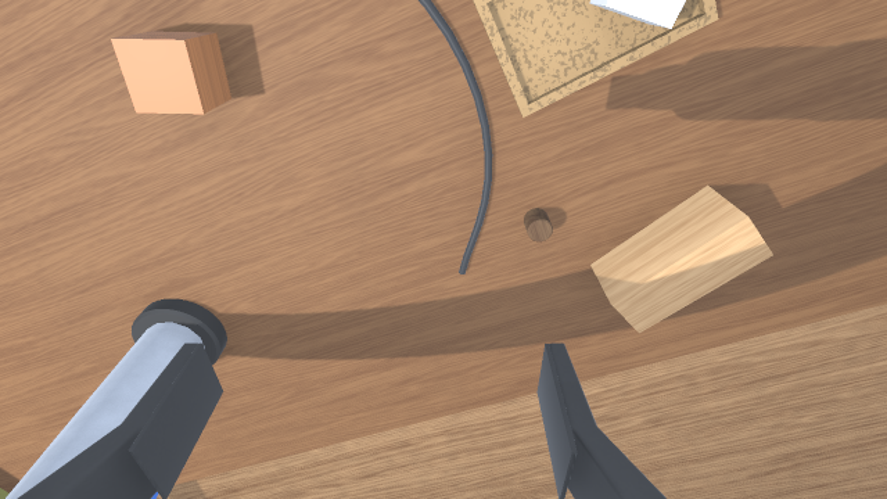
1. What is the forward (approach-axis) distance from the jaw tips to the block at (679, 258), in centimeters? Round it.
about 21 centimeters
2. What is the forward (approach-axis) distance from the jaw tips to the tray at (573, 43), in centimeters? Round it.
about 27 centimeters
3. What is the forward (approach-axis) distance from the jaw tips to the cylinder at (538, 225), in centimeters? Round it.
about 24 centimeters
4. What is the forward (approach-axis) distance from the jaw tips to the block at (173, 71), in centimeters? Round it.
about 22 centimeters
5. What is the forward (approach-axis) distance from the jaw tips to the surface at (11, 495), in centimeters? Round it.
about 6 centimeters
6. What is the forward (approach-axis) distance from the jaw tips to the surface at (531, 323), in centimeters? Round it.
about 26 centimeters
